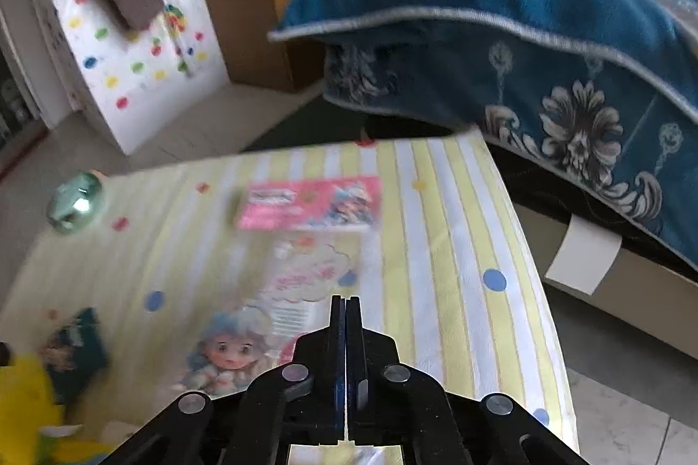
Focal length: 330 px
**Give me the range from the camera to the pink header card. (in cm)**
20.8

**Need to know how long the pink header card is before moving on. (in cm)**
9.4

